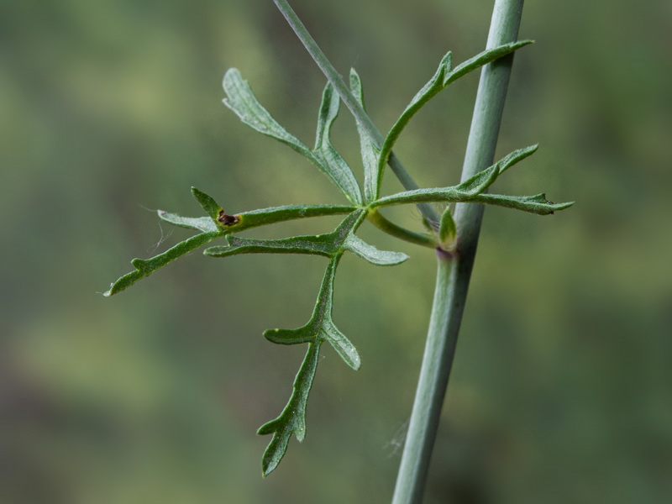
Along its longest axis, how long is the narrow leaf segment at (216, 231)?
=> ~0.026 m
What's the depth of the green plant stem at (401, 230) in this frame?
=> ~0.107 m
